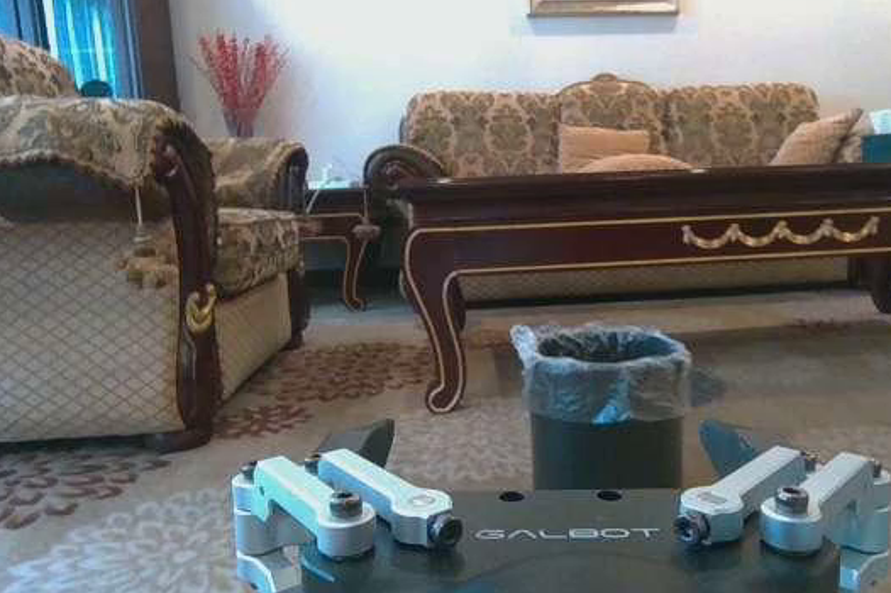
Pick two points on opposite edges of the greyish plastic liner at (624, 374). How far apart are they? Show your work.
Real span ≈ 22.0 cm
Edge pixels: (524, 374), (690, 374)
Span in pixels = 690 - 524 = 166 px
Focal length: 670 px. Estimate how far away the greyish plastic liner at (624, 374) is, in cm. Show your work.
Distance = focal length · real span / span in pixels = 670 · 22.0 / 166 = 88.8 cm
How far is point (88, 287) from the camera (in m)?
1.23
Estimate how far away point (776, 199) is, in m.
1.49
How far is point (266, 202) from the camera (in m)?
1.96
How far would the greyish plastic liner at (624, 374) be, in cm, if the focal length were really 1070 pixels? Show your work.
Distance = focal length · real span / span in pixels = 1070 · 22.0 / 166 = 141.8 cm
